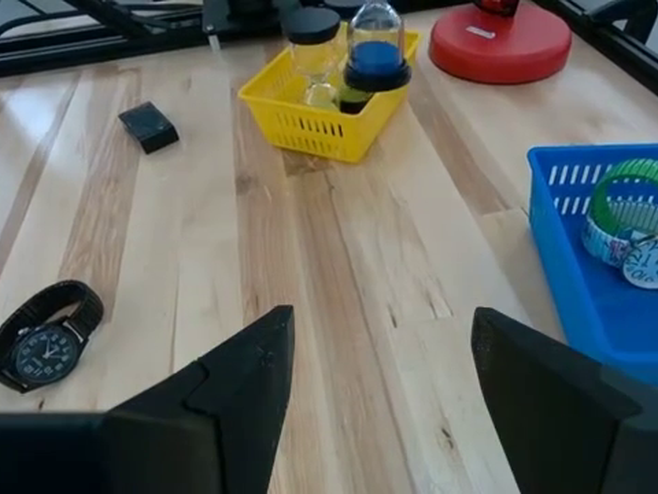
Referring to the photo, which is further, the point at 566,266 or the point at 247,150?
the point at 247,150

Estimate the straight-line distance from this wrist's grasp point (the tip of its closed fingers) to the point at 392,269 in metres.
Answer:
0.198

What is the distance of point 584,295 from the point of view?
8.27 inches

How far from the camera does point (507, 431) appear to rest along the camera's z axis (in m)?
0.086

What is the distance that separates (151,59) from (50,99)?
0.124 meters

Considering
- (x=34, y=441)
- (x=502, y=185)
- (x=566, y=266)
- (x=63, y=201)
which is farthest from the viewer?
(x=63, y=201)

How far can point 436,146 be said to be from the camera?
1.277 feet

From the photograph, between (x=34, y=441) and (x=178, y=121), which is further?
(x=178, y=121)

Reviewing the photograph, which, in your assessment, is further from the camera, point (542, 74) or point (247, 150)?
point (542, 74)

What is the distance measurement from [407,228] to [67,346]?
234 mm

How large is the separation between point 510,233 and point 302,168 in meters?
0.179

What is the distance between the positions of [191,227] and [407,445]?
225 mm

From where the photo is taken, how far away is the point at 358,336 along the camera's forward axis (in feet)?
0.891

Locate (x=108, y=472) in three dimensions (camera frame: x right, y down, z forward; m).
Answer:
(-0.018, 0.019, 0.037)

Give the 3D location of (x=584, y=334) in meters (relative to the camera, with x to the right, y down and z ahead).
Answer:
(0.128, 0.044, 0.218)

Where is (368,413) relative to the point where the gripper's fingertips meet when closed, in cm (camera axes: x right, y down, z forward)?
(0.8, 7.1, 13.1)

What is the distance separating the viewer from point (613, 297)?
0.269 metres

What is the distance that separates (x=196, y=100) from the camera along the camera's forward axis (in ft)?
1.572

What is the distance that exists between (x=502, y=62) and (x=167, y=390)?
46.4 centimetres

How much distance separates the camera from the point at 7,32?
2.034 ft

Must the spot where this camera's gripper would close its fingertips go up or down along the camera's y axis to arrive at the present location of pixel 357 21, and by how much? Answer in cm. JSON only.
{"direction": "up", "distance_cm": 15.7}

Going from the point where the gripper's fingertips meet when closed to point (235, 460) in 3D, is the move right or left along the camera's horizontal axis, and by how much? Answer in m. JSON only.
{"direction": "left", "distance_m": 0.028}

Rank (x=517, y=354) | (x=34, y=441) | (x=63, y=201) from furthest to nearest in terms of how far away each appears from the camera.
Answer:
(x=63, y=201) → (x=517, y=354) → (x=34, y=441)

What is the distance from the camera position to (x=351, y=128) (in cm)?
34.9

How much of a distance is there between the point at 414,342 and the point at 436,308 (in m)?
0.029

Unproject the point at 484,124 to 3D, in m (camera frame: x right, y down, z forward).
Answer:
(0.143, -0.113, 0.404)

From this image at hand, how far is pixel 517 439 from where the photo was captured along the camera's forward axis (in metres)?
0.082
